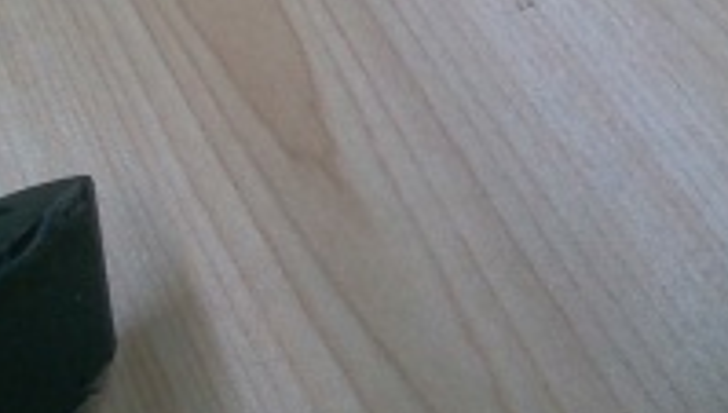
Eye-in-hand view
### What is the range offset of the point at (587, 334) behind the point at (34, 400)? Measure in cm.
~2.3 centimeters.

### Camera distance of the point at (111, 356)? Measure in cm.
~9.7 centimeters.

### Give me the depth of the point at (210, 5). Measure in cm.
~11.8 centimeters.

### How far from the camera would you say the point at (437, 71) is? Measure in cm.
~11.1 centimeters.

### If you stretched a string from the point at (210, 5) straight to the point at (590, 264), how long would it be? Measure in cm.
~6.6 centimeters.

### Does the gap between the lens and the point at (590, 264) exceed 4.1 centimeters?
Yes.

